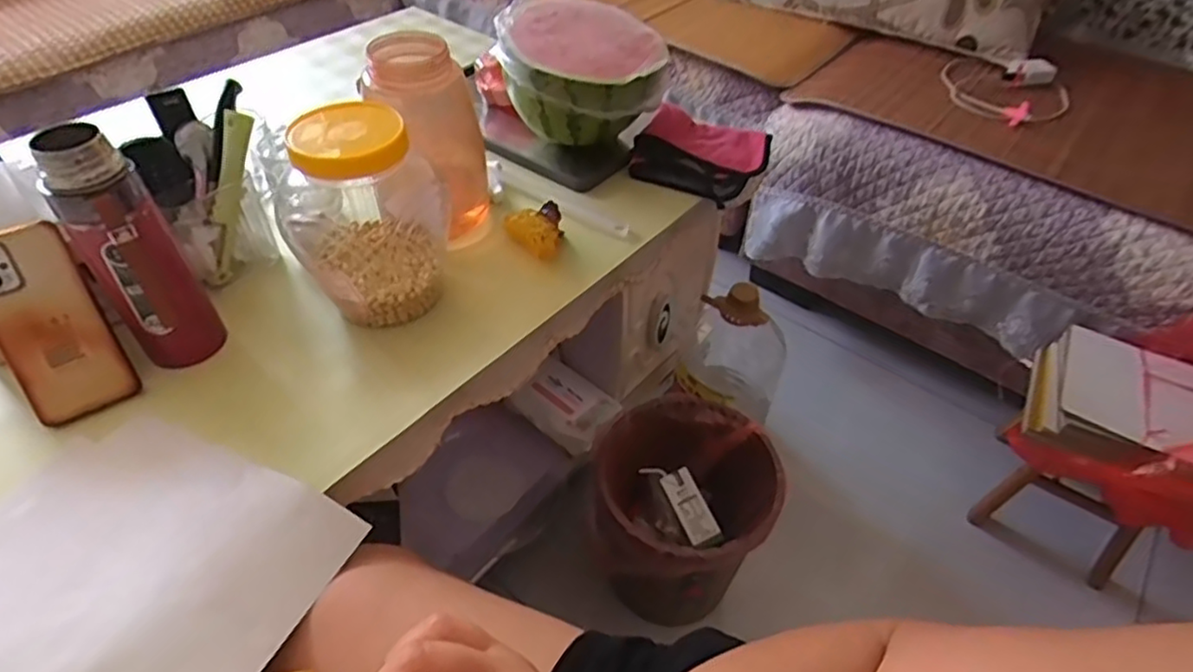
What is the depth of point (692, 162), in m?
0.83
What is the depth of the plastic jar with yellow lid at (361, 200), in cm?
62.3
